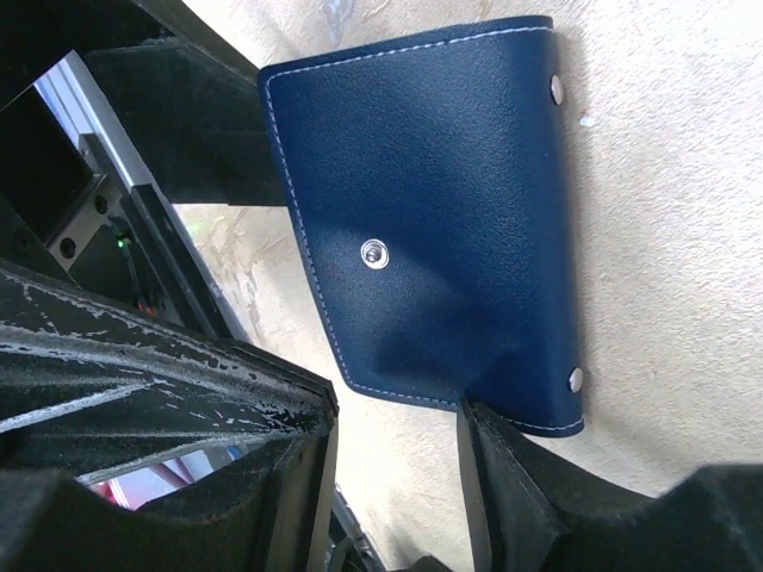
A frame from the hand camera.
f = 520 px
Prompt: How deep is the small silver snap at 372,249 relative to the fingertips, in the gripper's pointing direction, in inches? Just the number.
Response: 1.2

